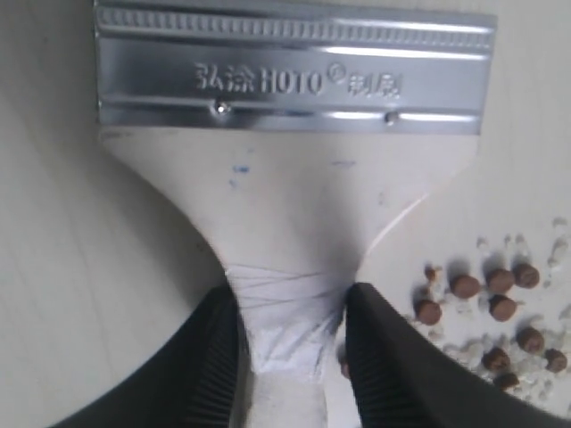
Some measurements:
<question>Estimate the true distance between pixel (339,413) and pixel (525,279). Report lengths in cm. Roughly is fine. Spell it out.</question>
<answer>ten centimetres</answer>
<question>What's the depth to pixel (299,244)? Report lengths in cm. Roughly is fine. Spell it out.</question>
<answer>eleven centimetres</answer>
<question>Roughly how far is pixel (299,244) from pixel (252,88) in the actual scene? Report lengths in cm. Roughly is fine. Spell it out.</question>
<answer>four centimetres</answer>
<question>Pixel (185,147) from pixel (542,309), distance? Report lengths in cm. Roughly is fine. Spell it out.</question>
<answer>twelve centimetres</answer>
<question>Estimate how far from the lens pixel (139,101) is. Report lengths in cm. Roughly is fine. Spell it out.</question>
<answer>ten centimetres</answer>
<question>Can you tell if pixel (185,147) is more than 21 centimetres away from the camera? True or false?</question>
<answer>false</answer>
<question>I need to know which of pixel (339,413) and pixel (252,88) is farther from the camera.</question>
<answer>pixel (252,88)</answer>
